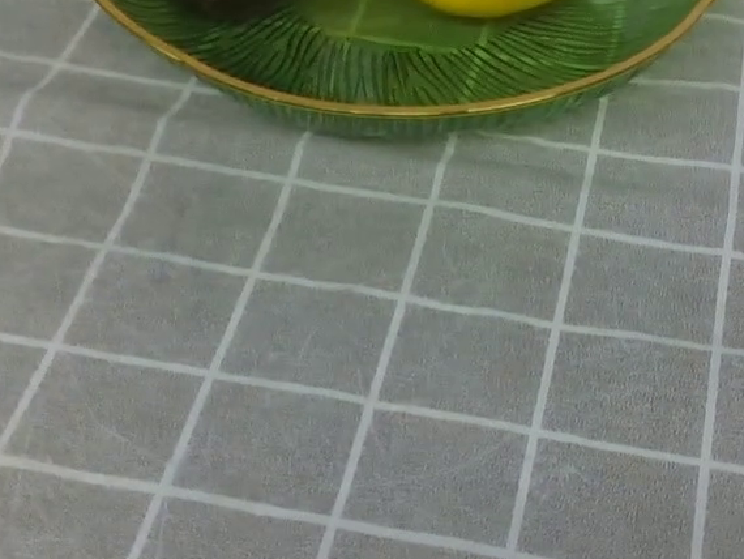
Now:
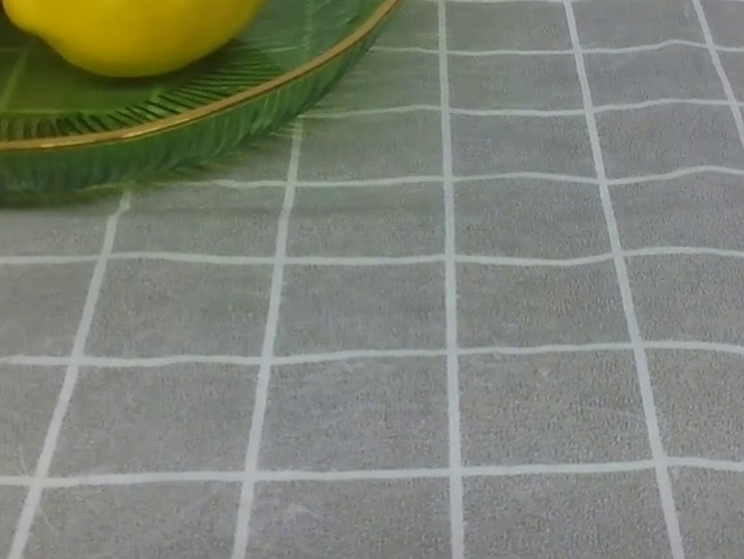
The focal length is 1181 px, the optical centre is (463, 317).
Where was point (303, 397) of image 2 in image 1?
[584, 367]
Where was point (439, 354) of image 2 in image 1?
[705, 349]
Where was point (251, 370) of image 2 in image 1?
[543, 333]
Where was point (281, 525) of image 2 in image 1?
[556, 481]
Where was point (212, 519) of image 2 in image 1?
[502, 464]
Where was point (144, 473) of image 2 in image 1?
[452, 413]
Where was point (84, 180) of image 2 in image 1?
[424, 132]
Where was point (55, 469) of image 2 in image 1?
[384, 394]
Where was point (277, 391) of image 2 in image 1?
[563, 357]
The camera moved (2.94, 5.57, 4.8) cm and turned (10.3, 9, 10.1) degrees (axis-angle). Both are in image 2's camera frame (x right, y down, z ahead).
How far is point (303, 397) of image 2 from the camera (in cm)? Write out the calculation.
Match in image 1: (584, 367)
Lens distortion: small
Without the rotation = (584, 367) rotated by (-10.3, -9, -10.1) degrees = (425, 576)
Disparity in y = 576 - 397 = 179 px
Pixels from centre = 576 - 317 = 259 px
Depth = (focal length * move down - pixels from centre * move ahead) / disparity = (1181 * 5.57 - 259 * 4.8) / 179 = (6578.17 - 1243.2) / 179 = 5334.97 / 179 = 29.8 cm
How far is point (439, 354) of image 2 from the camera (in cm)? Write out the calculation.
Match in image 1: (705, 349)
Lens distortion: small
Without the rotation = (705, 349) rotated by (-10.3, -9, -10.1) degrees = (540, 534)
Disparity in y = 534 - 354 = 180 px
Pixels from centre = 534 - 317 = 217 px
Depth = (focal length * move down - pixels from centre * move ahead) / disparity = (1181 * 5.57 - 217 * 4.8) / 180 = (6578.17 - 1041.6) / 180 = 5536.57 / 180 = 30.8 cm
